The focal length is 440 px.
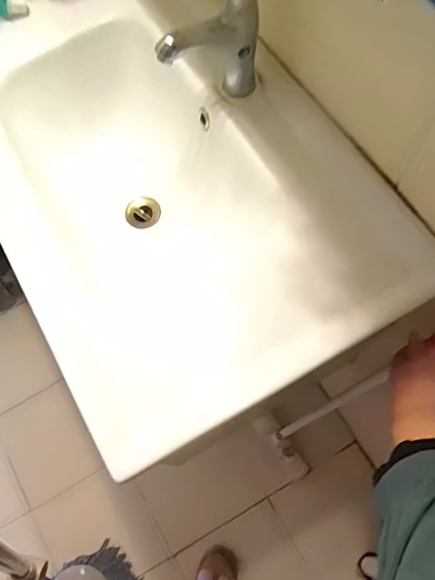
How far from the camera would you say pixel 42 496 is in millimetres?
1147

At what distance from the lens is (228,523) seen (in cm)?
114.7

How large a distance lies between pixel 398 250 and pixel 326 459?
2.595 feet

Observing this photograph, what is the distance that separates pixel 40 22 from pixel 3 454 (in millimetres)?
1053

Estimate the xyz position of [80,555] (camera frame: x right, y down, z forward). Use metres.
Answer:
(-0.364, 0.709, 1.086)

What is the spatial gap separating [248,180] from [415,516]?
1.588 ft

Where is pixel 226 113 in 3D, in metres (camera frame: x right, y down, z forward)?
(0.011, -0.246, 0.656)

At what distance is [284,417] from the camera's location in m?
1.172

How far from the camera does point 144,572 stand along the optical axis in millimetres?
1092

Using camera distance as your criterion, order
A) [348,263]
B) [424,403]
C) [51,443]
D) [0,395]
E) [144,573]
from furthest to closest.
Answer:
[0,395]
[51,443]
[144,573]
[348,263]
[424,403]

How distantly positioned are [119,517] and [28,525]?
0.811ft

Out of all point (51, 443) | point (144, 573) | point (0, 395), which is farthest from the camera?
point (0, 395)

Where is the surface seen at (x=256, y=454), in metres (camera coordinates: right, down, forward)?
(0.107, 0.456, 1.175)

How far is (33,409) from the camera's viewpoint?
1247mm

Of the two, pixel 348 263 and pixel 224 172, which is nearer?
pixel 348 263

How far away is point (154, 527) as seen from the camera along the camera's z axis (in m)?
1.137

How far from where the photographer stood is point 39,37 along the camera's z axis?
764mm

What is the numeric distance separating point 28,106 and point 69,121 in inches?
2.56

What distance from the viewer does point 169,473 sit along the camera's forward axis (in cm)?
117.4

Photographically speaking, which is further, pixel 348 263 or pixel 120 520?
pixel 120 520

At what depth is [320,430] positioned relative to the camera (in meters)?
1.175

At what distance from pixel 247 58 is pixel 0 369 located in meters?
1.236

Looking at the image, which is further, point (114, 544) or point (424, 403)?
point (114, 544)
